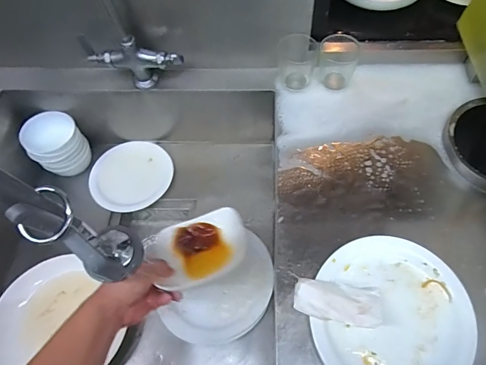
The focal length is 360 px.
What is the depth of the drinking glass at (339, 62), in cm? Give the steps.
Endpoints: (338, 33), (338, 90)
Actual size ≈ 11.3 cm
Size in pixels = 90 - 33 = 57 px
Depth = focal length · actual size / size in pixels = 360 · 11.3 / 57 = 71.4 cm
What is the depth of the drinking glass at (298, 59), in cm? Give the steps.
Endpoints: (297, 33), (297, 90)
Actual size ≈ 11.4 cm
Size in pixels = 90 - 33 = 57 px
Depth = focal length · actual size / size in pixels = 360 · 11.4 / 57 = 72.0 cm
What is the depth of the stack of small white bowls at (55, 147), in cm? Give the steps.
Endpoints: (35, 114), (76, 175)
Actual size ≈ 16.6 cm
Size in pixels = √((76 - 35)² + (175 - 114)²) = 73 px
Depth = focal length · actual size / size in pixels = 360 · 16.6 / 73 = 81.9 cm
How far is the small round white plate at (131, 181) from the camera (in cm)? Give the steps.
Endpoints: (88, 176), (174, 175)
Actual size ≈ 20.4 cm
Size in pixels = √((174 - 88)² + (176 - 175)²) = 86 px
Depth = focal length · actual size / size in pixels = 360 · 20.4 / 86 = 85.4 cm
